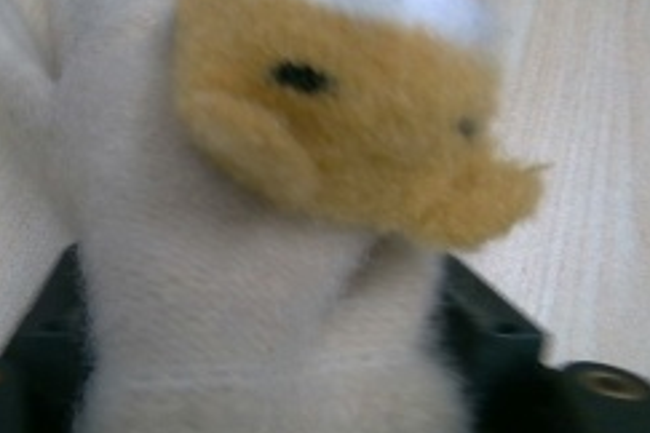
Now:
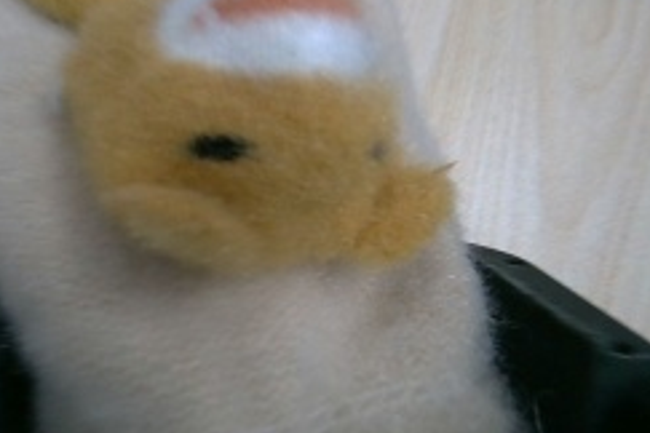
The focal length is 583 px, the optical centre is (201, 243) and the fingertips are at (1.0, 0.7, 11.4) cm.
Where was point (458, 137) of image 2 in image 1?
[541, 155]
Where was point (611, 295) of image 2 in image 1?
out of view
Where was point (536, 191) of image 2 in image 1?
[629, 214]
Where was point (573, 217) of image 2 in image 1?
out of view
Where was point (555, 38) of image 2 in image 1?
[648, 50]
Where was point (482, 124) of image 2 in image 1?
[567, 142]
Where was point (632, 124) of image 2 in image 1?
out of view
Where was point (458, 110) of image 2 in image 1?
[541, 127]
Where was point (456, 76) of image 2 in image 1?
[538, 90]
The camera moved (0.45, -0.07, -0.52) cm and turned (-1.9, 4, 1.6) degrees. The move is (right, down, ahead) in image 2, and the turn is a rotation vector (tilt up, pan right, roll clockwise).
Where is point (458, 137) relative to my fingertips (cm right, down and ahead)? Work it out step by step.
Same point in image 1: (541, 155)
Lens distortion: small
With the camera's turn undone = (541, 155) rotated by (1.9, -4, -1.6) degrees = (488, 130)
Disparity in x = 488 - 458 = 30 px
Pixels from centre = 488 - 201 = 287 px
Depth = (focal length * move right - pixels from centre * move ahead) / disparity = (583 * 0.45 - 287 * (-0.52)) / 30 = (262.35 - (-149.24)) / 30 = 411.59 / 30 = 13.7 cm
Right of the camera = (x - centre x) * depth / focal length = (458 - 201) * 13.7 / 583 = 6.0 cm
Down from the camera = (y - centre y) * depth / focal length = (137 - 243) * 13.7 / 583 = -2.5 cm
From the fingertips = (right, down, depth) - fingertips = (6.0, -2.5, 13.7) - (1.0, 0.7, 11.4) = (5.0, -3.2, 2.3) cm
If I closed now, would that point be between the fingertips? no
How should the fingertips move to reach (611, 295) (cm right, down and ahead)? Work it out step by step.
Same point in image 1: out of view, so can't triangulate
Depth ≈ 12.4 cm
Right of the camera = (x - centre x) * depth / focal length = (611 - 201) * 12.4 / 583 = 8.7 cm
Down from the camera = (y - centre y) * depth / focal length = (295 - 243) * 12.4 / 583 = 1.1 cm
From the fingertips = (right, down, depth) - fingertips = (8.7, 1.1, 12.4) - (1.0, 0.7, 11.4) = (7.7, 0.4, 1.0) cm
If I closed now, would that point be between the fingertips? no
